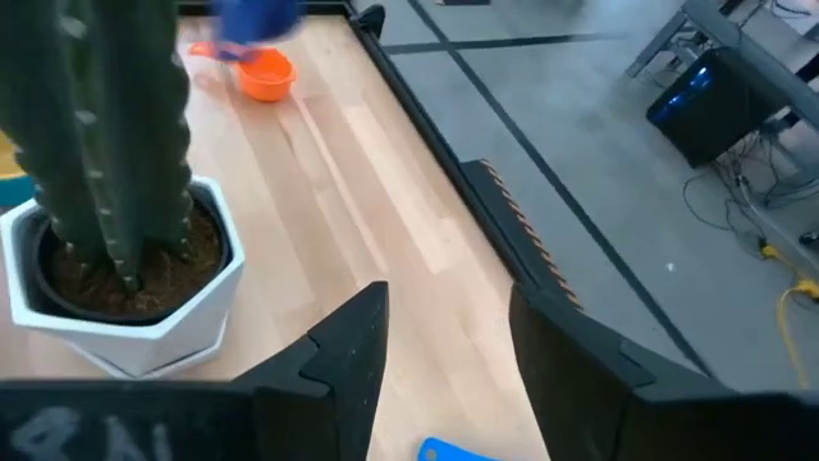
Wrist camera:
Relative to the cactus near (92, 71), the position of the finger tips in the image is lower.
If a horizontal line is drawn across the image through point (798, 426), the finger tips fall above it.
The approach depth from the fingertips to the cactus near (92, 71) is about 47 millimetres.
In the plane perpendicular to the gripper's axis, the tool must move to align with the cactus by 114 millimetres left and 57 millimetres up.
